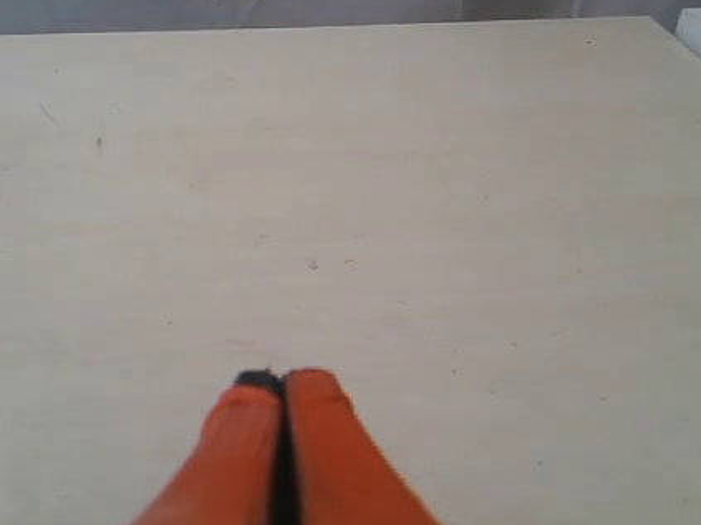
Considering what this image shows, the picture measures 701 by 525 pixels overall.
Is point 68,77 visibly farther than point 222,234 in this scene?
Yes

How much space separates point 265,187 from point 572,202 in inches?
6.84

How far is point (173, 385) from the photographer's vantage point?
34.9cm

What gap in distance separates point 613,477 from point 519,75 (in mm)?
351

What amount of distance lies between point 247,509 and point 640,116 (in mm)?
527

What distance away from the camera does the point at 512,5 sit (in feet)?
2.519

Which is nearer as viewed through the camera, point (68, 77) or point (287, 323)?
point (287, 323)

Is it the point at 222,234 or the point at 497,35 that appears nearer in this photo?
the point at 222,234

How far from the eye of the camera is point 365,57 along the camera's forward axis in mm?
619

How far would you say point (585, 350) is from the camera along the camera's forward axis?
1.240 ft

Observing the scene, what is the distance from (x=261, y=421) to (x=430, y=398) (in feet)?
0.846

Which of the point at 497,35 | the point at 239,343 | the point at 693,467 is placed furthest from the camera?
the point at 497,35

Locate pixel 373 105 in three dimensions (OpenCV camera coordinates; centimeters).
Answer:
(1.6, -10.8, 55.6)

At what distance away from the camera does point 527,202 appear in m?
0.469

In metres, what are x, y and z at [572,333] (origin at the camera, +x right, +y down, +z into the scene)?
(0.101, 0.032, 0.386)

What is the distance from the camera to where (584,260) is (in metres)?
0.429

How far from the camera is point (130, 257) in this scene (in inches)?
16.35

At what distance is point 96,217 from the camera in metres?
0.441

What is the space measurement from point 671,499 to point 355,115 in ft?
1.031

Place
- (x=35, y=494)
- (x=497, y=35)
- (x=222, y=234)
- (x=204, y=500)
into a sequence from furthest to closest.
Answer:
(x=497, y=35) → (x=222, y=234) → (x=35, y=494) → (x=204, y=500)

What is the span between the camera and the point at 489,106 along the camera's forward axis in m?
0.559

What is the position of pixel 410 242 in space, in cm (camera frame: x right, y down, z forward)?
(3.1, -1.1, 43.5)

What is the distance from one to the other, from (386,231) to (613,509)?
0.183 metres
